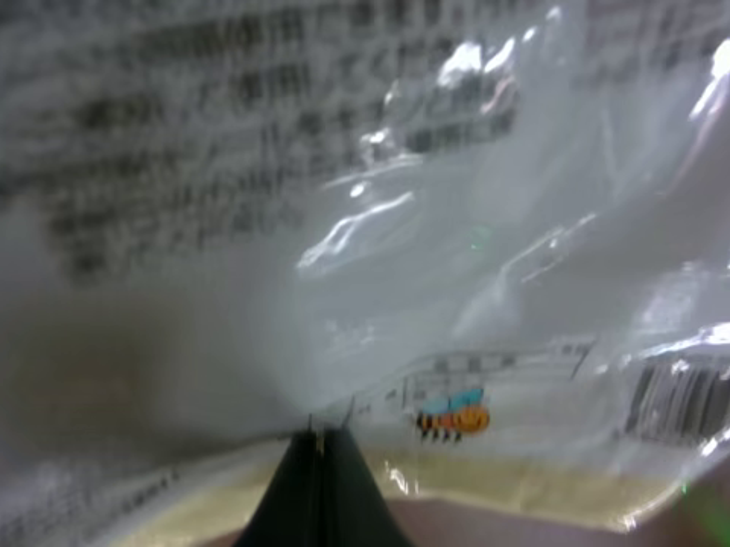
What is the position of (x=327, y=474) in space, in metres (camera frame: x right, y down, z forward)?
(-0.006, 0.029, 0.072)

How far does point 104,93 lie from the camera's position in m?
0.064

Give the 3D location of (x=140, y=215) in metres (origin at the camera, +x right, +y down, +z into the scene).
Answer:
(-0.035, -0.009, 0.073)

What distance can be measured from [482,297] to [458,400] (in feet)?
0.079

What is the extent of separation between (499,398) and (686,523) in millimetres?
123

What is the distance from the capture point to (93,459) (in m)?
0.089

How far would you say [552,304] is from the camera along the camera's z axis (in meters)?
0.113

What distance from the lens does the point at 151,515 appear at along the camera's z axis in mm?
98

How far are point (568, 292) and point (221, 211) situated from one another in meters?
0.079

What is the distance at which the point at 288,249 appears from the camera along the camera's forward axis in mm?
86

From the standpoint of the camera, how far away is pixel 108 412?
0.086 meters

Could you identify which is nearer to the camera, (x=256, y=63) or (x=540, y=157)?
(x=256, y=63)

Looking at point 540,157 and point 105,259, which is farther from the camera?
point 540,157

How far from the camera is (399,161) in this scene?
86 mm

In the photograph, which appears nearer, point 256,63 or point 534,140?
point 256,63

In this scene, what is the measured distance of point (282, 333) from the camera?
0.300ft

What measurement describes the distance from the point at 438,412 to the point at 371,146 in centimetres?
6.1

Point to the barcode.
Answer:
(698, 403)
